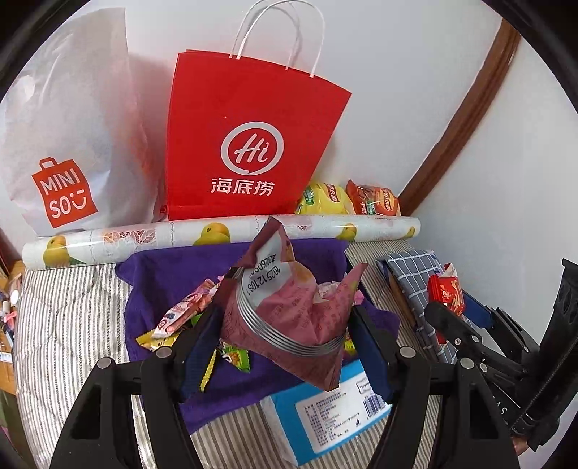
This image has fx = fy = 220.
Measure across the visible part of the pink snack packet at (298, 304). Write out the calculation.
True size ≈ 5.5 cm
Opposite edges: (236, 273), (345, 327)
Size in the image = √((345 - 236)² + (327 - 273)²) = 122 px
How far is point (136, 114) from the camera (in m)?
0.198
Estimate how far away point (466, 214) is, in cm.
49.4
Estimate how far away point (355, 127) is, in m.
0.412
